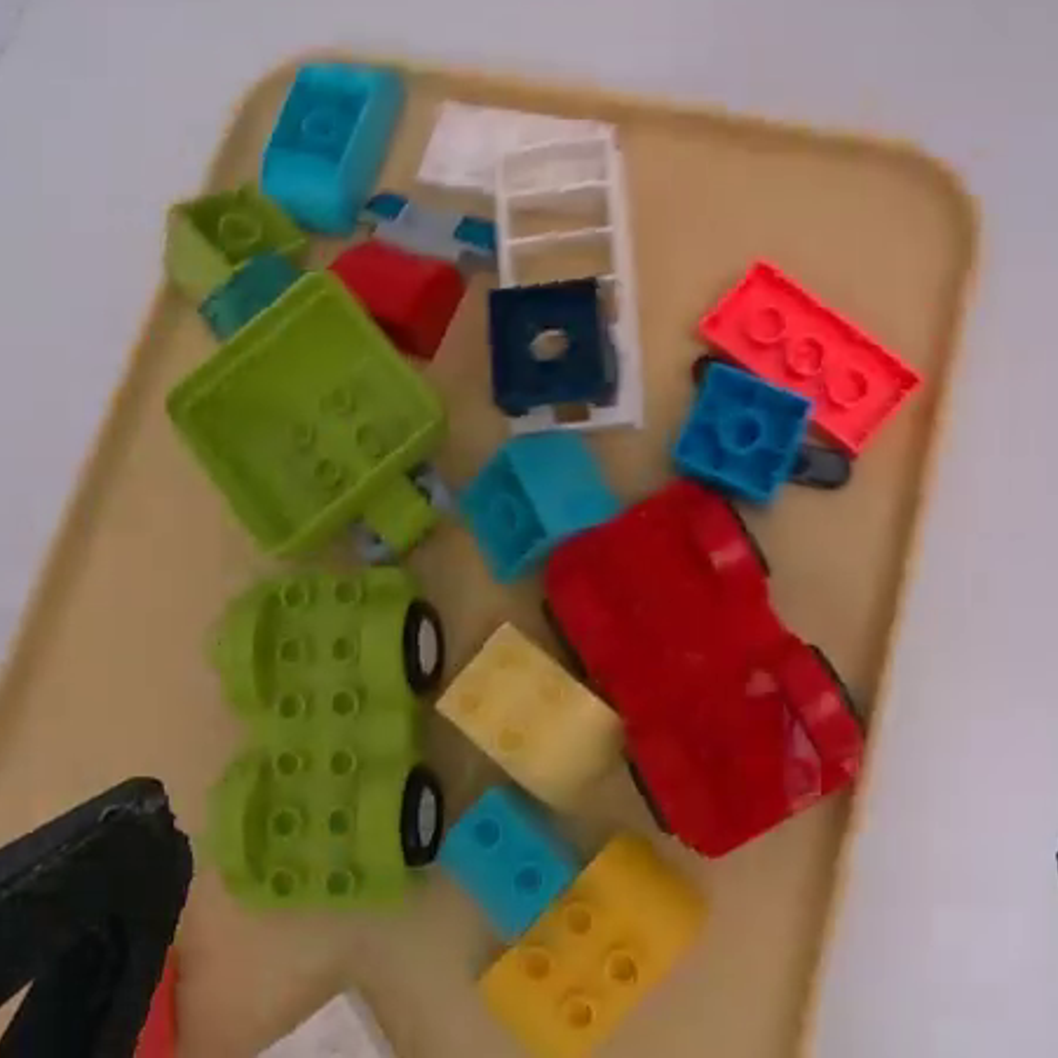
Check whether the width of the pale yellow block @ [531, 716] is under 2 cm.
No.

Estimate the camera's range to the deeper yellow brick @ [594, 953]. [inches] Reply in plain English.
From where the picture was taken, the deeper yellow brick @ [594, 953] is about 9.5 in away.

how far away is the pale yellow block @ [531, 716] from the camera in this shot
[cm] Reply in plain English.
The pale yellow block @ [531, 716] appears at a camera distance of 25.4 cm.

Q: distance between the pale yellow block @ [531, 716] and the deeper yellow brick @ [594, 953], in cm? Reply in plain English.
The deeper yellow brick @ [594, 953] lies at a distance from the pale yellow block @ [531, 716] of about 6.4 cm.

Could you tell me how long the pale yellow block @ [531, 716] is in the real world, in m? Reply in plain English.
Judging from the image, the pale yellow block @ [531, 716] is about 0.052 m long.

